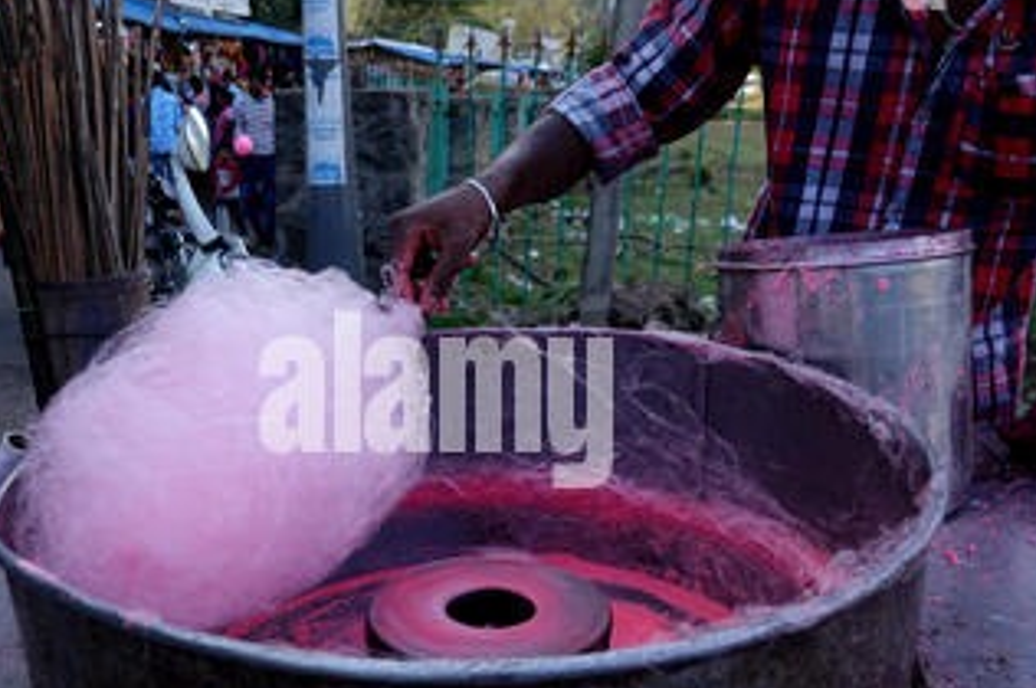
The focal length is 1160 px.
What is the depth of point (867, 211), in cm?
119.6
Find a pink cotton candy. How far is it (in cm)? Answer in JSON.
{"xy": [211, 457], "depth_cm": 90.0}
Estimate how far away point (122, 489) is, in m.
0.878
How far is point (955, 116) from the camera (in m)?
1.122
